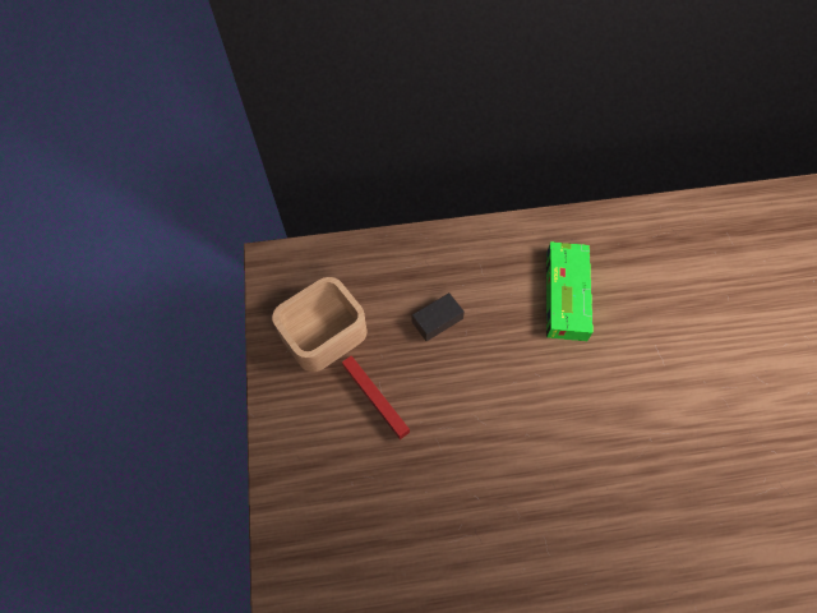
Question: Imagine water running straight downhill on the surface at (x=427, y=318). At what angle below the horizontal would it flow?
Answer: Approximately 1 deg

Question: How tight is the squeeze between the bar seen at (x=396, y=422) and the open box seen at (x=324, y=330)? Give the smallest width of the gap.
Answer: Approximately 1.4 centimeters

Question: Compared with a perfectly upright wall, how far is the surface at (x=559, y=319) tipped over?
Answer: Approximately 90 deg

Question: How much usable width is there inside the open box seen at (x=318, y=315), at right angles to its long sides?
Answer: Approximately 7.2 centimeters

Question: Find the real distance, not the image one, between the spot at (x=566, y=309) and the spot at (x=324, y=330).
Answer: Approximately 32.0 centimeters

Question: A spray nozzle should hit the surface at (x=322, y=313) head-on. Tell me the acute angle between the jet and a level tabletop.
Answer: Approximately 90 deg

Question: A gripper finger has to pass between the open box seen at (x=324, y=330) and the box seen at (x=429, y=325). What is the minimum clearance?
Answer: Approximately 6.2 centimeters

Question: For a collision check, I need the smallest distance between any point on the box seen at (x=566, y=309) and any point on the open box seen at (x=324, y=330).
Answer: Approximately 24.0 centimeters

